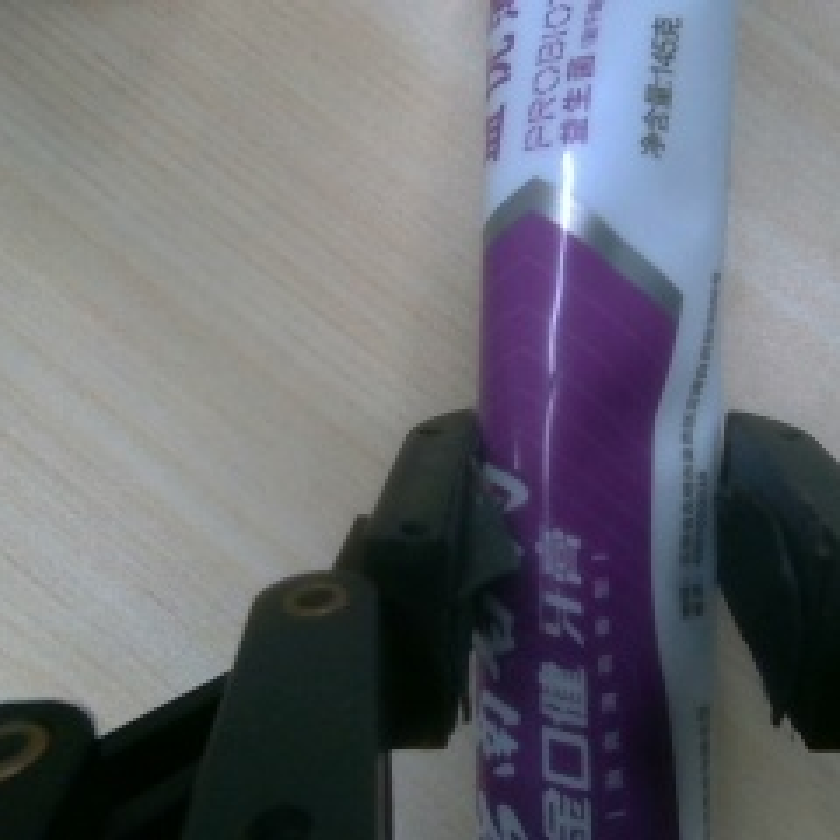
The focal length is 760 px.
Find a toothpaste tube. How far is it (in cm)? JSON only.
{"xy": [607, 68], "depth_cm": 8.0}
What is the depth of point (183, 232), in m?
0.125
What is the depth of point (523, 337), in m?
0.082
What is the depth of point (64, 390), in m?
0.125
